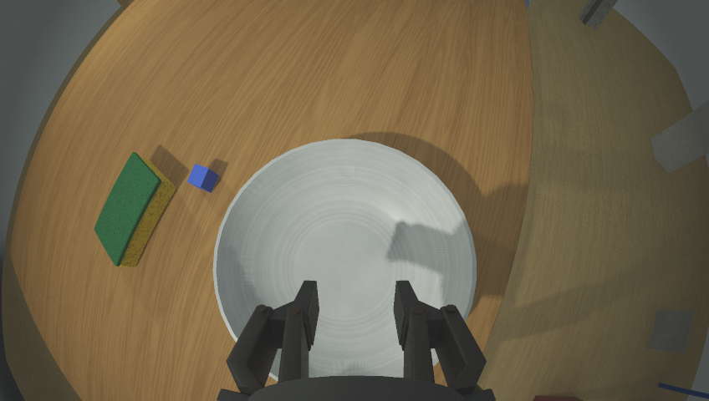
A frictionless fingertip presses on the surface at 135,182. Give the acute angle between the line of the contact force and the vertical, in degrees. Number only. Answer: 0
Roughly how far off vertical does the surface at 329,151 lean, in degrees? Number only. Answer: 28
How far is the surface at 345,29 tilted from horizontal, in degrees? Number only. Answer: 0
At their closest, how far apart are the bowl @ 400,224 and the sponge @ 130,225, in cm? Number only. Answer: 10.1
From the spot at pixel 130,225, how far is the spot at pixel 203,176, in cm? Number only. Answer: 10.0
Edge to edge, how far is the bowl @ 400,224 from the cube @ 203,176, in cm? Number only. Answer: 5.9
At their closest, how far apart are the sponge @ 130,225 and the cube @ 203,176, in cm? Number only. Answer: 3.0
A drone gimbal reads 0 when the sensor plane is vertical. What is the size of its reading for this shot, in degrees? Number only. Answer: 75
